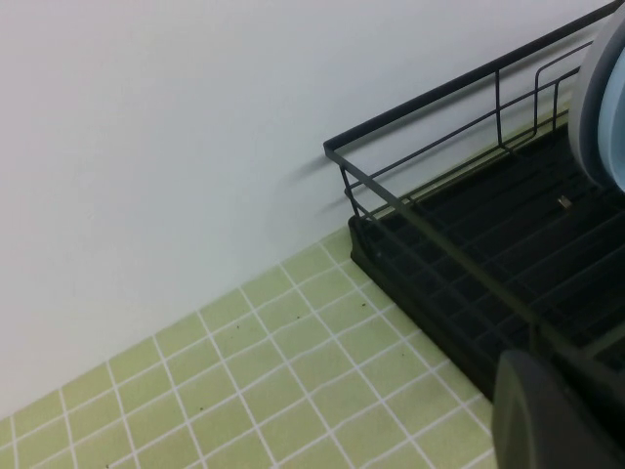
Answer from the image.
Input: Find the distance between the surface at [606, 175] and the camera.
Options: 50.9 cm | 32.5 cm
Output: 50.9 cm
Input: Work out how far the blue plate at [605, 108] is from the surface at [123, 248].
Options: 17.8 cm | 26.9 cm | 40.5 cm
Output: 40.5 cm
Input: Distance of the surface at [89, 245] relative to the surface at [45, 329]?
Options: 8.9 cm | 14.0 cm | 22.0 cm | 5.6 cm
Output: 8.9 cm
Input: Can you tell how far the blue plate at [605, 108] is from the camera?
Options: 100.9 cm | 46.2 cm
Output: 46.2 cm
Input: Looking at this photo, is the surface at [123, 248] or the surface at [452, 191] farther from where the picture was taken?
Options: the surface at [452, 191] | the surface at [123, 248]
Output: the surface at [452, 191]
